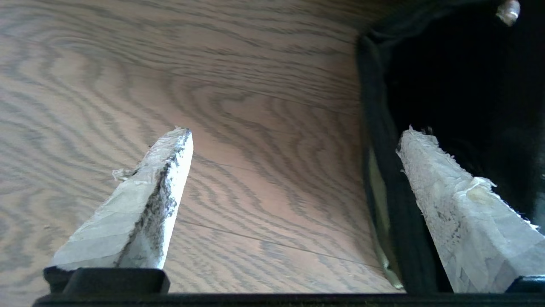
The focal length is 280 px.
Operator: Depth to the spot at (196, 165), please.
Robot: About 23.9 cm from the camera.
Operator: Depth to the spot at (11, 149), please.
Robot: About 24.4 cm from the camera.
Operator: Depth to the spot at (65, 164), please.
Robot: About 24.5 cm from the camera.
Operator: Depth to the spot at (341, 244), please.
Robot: About 25.1 cm from the camera.
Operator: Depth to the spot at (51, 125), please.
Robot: About 23.6 cm from the camera.
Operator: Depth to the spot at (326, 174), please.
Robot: About 23.4 cm from the camera.
